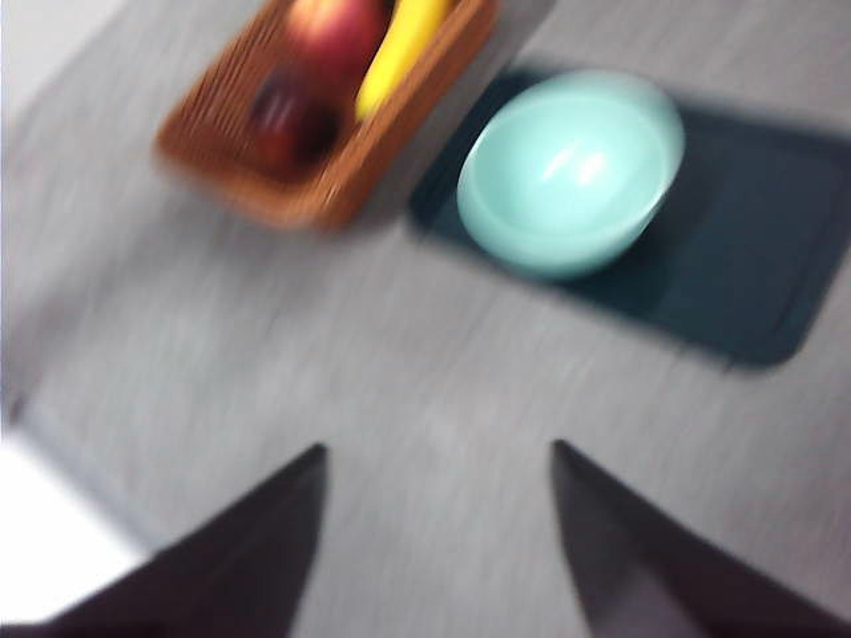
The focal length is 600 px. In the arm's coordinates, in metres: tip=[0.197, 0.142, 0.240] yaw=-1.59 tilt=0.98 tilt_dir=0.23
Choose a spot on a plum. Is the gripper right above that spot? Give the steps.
Plum: pixel (297, 116)
Spot straight below the gripper: (586, 603)
Gap right in the image ≈ -0.161 m
Gap up in the image ≈ 0.325 m
Image right, in the arm's axes = (cos(yaw), sin(yaw)) = (cos(-1.59), sin(-1.59)) = (-0.019, -1.000)
Image up, in the arm's axes = (-sin(yaw), cos(yaw)) = (1.000, -0.019)
Move = gap right × image right + gap up × image up = -0.161 × (-0.019, -1.000) + 0.325 × (1.000, -0.019) = (0.328, 0.155) m
Target = tip + move = (0.197, 0.142) + (0.328, 0.155) = (0.525, 0.297) m
Distance to move = √(0.328² + 0.155²) = 0.363 m
Lined up (within 0.02 m)? 0.363 ≥ 0.02, so no
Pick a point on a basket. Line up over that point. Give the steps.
Basket: pixel (334, 186)
Spot straight below the gripper: (586, 603)
Gap right in the image ≈ -0.124 m
Gap up in the image ≈ 0.245 m
Image right, in the arm's axes = (cos(yaw), sin(yaw)) = (cos(-1.59), sin(-1.59)) = (-0.019, -1.000)
Image up, in the arm's axes = (-sin(yaw), cos(yaw)) = (1.000, -0.019)
Move = gap right × image right + gap up × image up = -0.124 × (-0.019, -1.000) + 0.245 × (1.000, -0.019) = (0.247, 0.119) m
Target = tip + move = (0.197, 0.142) + (0.247, 0.119) = (0.444, 0.261) m
Distance to move = √(0.247² + 0.119²) = 0.274 m
Lined up before the move (within 0.02 m)? 0.274 ≥ 0.02, so no
